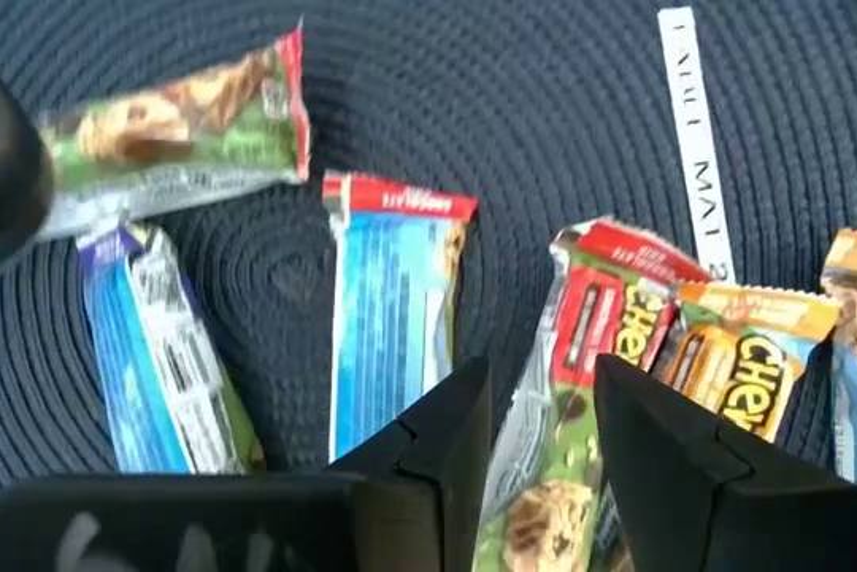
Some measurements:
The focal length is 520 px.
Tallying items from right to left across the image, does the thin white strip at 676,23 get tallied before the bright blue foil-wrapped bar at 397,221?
Yes
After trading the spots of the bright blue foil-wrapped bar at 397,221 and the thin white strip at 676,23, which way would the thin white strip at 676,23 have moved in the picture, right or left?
Left
